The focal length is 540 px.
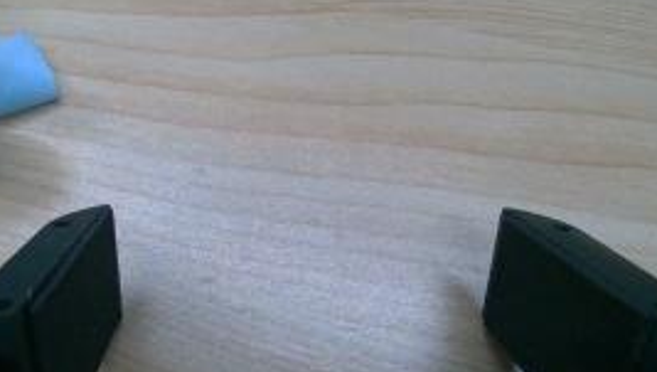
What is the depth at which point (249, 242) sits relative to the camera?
109 millimetres

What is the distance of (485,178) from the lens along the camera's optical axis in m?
0.124

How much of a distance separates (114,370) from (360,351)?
46 mm

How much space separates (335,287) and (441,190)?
33mm

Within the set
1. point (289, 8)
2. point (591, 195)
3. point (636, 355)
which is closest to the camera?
point (636, 355)

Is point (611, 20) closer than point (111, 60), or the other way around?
point (111, 60)

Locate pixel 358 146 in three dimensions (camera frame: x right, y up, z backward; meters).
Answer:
(0.006, 0.009, -0.125)

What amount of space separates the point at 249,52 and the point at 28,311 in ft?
0.312

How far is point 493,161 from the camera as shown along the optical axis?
0.416 feet

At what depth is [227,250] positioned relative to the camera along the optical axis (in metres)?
0.107

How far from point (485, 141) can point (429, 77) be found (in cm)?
2.2

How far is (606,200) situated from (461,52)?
0.164 ft

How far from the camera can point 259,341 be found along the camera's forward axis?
98 mm

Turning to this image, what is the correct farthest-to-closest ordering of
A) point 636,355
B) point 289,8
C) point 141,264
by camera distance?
point 289,8, point 141,264, point 636,355

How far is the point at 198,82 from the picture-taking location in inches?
5.12

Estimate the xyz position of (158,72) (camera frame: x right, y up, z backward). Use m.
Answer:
(-0.042, 0.028, -0.130)

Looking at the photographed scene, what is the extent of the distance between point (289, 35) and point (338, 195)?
0.049 metres

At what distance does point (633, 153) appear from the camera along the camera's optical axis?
0.435 feet

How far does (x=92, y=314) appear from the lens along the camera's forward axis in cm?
7.4

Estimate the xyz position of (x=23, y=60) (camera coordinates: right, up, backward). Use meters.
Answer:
(-0.071, 0.029, -0.118)

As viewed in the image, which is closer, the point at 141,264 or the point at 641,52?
the point at 141,264

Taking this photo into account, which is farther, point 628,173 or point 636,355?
point 628,173

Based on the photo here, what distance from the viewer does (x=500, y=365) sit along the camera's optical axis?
4.00 inches
